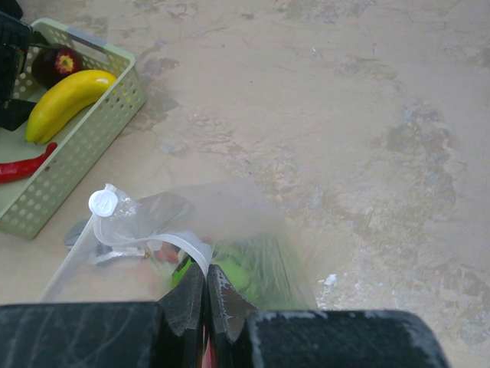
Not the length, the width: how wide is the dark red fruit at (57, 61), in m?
about 0.08m
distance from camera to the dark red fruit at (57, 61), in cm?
about 49cm
